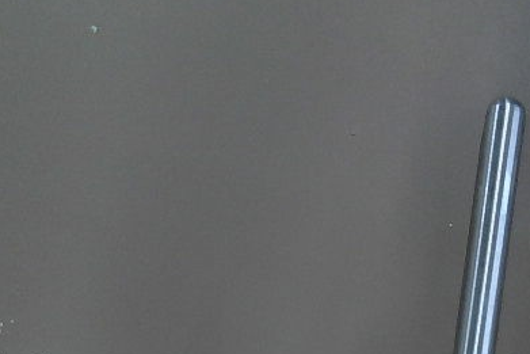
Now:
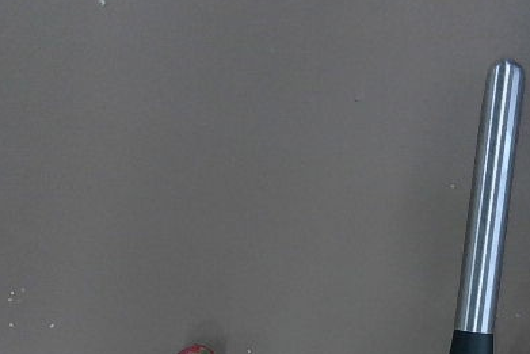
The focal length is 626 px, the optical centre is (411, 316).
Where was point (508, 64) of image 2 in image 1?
[509, 102]
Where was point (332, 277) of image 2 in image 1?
[327, 315]
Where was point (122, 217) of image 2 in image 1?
[113, 249]
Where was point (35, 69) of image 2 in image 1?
[26, 96]
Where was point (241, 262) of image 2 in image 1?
[234, 298]
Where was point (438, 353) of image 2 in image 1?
out of view
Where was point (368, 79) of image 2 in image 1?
[364, 113]
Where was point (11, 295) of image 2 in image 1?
[0, 326]
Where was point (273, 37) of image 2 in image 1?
[268, 68]
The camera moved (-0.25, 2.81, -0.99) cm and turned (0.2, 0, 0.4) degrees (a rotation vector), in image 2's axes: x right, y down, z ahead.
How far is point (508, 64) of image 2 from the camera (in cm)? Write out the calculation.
Same point in image 1: (509, 102)
Lens distortion: small
With the camera's turn undone = (509, 102) rotated by (-0.2, 0, -0.4) degrees = (507, 104)
Disparity in y = 104 − 64 = 40 px
Pixels from centre = 104 − 316 = -212 px
Depth = (focal length × move down − pixels from centre × move ahead) / disparity = (626 × 2.81 − (-212) × (-0.99)) / 40 = (1759.06 − 209.88) / 40 = 1549.18 / 40 = 38.7 cm
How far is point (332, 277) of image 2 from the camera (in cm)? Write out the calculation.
Same point in image 1: (327, 315)
Lens distortion: small
With the camera's turn undone = (327, 315) rotated by (-0.2, 0, -0.4) degrees = (327, 318)
Disparity in y = 318 − 277 = 41 px
Pixels from centre = 318 − 316 = 2 px
Depth = (focal length × move down − pixels from centre × move ahead) / disparity = (626 × 2.81 − 2 × (-0.99)) / 41 = (1759.06 − (-1.98)) / 41 = 1761.04 / 41 = 43.0 cm
